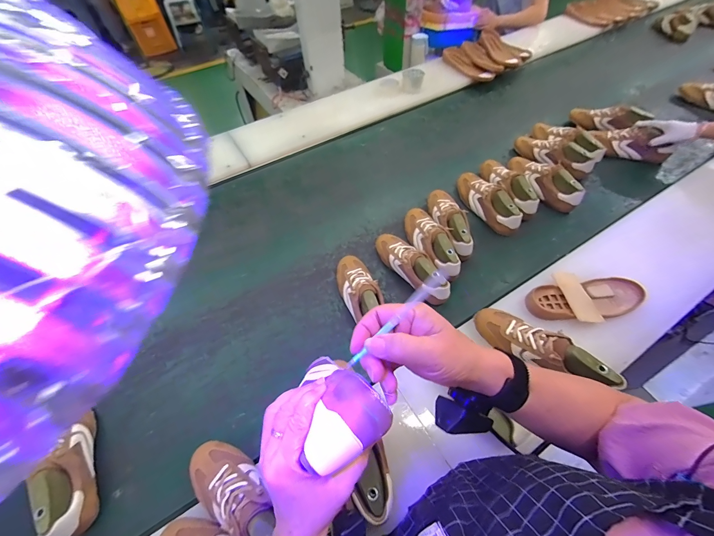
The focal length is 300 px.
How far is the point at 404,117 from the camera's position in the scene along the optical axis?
1275 millimetres

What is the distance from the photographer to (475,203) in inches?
36.94

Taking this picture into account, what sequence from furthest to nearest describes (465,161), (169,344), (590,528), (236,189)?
(465,161)
(236,189)
(169,344)
(590,528)

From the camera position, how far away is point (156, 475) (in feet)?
1.898

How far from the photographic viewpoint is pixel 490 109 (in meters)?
1.336

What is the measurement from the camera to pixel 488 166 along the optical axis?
104.4cm

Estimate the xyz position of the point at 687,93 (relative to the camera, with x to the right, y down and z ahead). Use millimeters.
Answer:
(1380, -729, 1255)

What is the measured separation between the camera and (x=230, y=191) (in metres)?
1.057

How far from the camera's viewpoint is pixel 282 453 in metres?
0.258

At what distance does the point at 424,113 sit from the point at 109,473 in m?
1.480

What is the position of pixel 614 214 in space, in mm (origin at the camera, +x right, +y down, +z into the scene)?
(801, -165, 936)

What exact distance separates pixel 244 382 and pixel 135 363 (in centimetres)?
27.5

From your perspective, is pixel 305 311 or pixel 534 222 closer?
pixel 305 311

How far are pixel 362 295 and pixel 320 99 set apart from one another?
1.023 meters

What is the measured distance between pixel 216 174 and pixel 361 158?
0.523 meters

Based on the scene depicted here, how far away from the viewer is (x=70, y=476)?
535mm

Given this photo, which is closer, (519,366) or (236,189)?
(519,366)

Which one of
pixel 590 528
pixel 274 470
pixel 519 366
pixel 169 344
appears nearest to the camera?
pixel 590 528

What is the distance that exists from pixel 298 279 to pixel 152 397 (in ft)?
1.371

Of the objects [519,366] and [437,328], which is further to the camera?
[519,366]

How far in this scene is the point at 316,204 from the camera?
988mm

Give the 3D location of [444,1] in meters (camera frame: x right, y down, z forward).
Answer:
(0.477, -1.445, 1.634)

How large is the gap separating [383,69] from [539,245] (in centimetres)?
152.2
